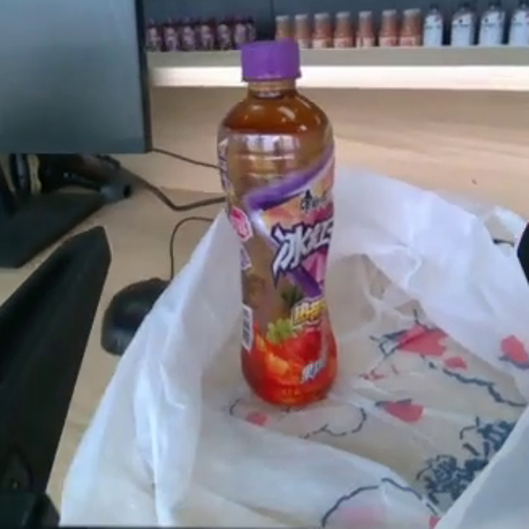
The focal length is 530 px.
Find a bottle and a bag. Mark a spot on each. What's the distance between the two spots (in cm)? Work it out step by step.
Bottle: pixel (275, 144), depth: about 27.3 cm
Bag: pixel (440, 444), depth: about 31.4 cm
Difference in the image plane: about 19.5 cm
Depth difference = 31.4 - 27.3 = 4.1 cm
Distance = sqrt(difference in the image plane^2 + depth difference^2) = sqrt(19.5^2 + 4.1^2) = 19.9 cm
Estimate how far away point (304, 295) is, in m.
0.314
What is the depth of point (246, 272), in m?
0.316
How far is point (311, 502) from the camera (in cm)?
27.8
